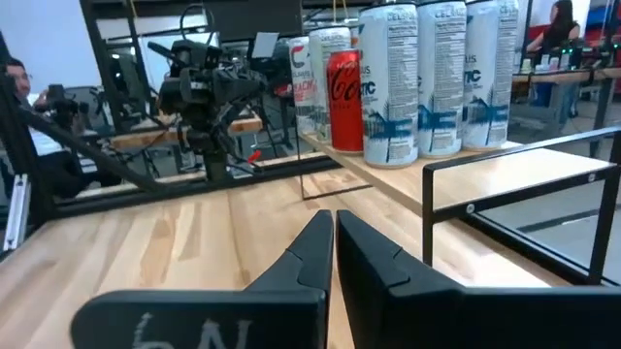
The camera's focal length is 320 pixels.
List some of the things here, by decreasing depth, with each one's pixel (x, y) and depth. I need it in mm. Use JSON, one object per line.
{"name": "wooden shelf", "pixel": [254, 124], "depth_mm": 1833}
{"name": "white beverage can", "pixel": [304, 83], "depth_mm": 502}
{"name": "white beverage can", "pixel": [324, 41], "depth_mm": 409}
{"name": "red soda can", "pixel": [343, 72], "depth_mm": 349}
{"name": "white beverage can", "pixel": [492, 25], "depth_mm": 302}
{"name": "white beverage can", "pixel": [441, 23], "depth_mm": 292}
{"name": "white beverage can", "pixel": [388, 33], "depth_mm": 281}
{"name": "wooden shelf", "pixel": [464, 183], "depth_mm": 260}

